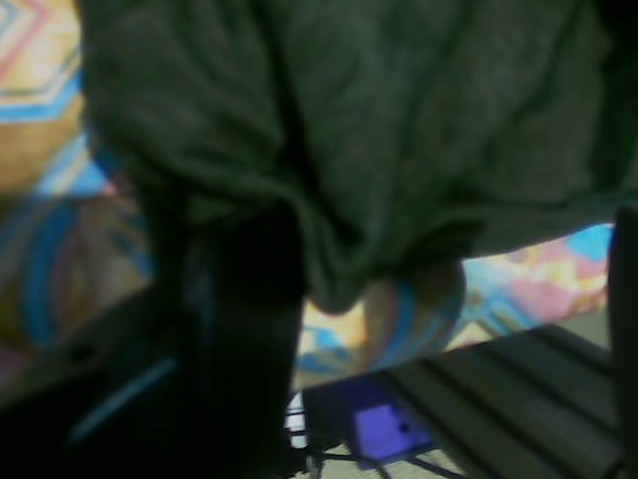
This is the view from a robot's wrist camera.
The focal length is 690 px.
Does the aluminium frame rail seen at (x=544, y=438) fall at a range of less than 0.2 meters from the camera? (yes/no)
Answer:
No.
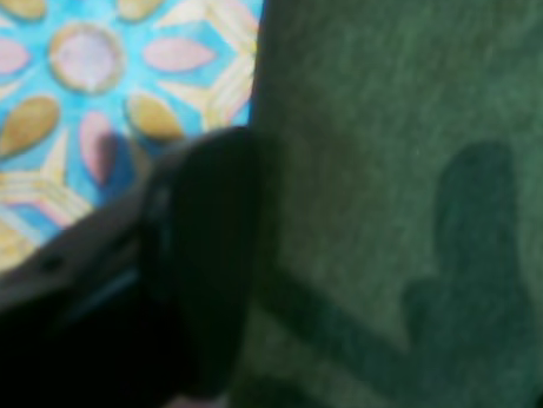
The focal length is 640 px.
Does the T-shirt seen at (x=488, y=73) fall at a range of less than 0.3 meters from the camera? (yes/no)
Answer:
Yes.
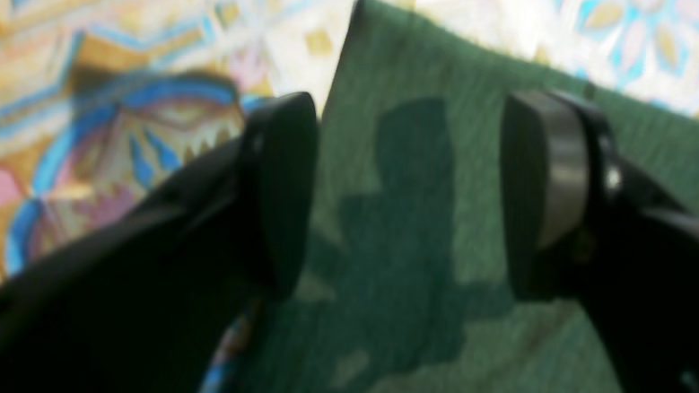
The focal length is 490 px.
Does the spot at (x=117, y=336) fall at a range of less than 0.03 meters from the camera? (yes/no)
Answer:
No.
